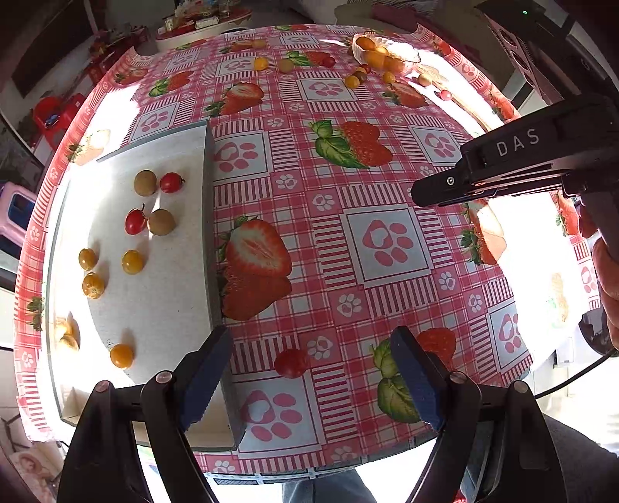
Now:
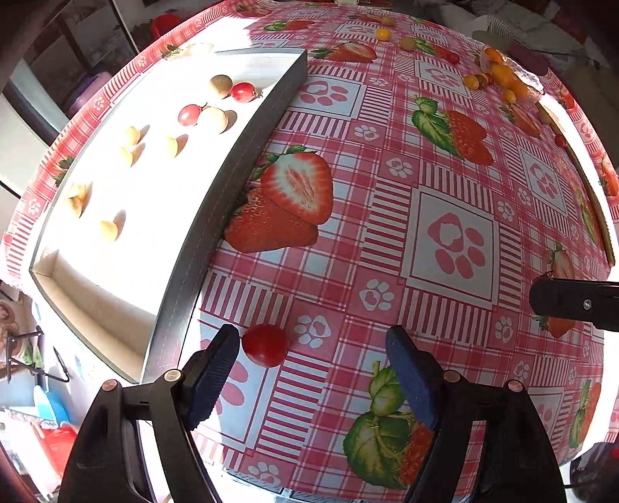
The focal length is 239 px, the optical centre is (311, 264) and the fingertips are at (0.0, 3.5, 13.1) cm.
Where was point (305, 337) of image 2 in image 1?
[317, 355]
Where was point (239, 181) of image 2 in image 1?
[214, 269]
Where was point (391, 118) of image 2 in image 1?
[300, 157]
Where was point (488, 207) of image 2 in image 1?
[400, 199]
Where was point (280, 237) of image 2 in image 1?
[266, 297]
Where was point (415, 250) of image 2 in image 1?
[360, 261]
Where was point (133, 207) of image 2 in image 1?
[134, 322]
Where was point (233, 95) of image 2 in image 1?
[162, 188]
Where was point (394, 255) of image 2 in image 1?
[347, 272]
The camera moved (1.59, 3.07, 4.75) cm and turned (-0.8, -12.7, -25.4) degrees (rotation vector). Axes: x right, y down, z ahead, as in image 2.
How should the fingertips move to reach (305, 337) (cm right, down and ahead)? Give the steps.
Same point in image 1: (317, 355)
Lens distortion: small
Without the rotation = (317, 355) rotated by (0.8, 12.7, 25.4) degrees = (329, 358)
Shift in x = 329 − 305 = 24 px
Pixels from centre = 329 − 311 = 18 px
Depth = (focal length × move right − pixels from centre × move ahead) / shift = (239 × 1.59 − 18 × 4.75) / 24 = (380.01 − 85.5) / 24 = 294.51 / 24 = 12.3 cm
Right of the camera ≈ -0.4 cm
Down from the camera ≈ 3.9 cm
Offset = (right, down, depth) − fingertips = (-0.4, 3.9, 12.3) − (0.0, 3.5, 13.1) = (-0.4, 0.4, -0.8) cm
Between the fingers? yes
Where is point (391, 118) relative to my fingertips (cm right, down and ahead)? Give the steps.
Same point in image 1: (300, 157)
Lens distortion: too large to triangulate
Depth ≈ 17.1 cm
Right of the camera ≈ 6.9 cm
Down from the camera ≈ -12.7 cm
Offset = (right, down, depth) − fingertips = (6.9, -12.7, 17.1) − (0.0, 3.5, 13.1) = (6.9, -16.2, 4.0) cm
Between the fingers? no
